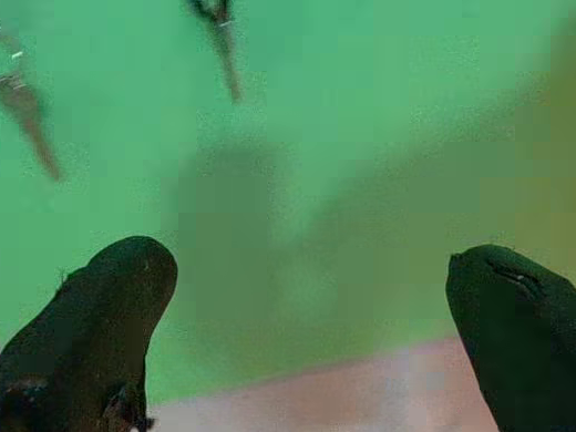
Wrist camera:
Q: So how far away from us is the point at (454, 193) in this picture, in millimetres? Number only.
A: 276
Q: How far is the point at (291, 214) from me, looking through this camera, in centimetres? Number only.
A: 27
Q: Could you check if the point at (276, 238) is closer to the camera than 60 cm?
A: Yes
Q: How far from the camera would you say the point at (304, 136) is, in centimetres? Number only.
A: 24
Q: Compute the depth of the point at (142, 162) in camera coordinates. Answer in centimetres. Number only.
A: 23
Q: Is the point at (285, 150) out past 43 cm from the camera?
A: No
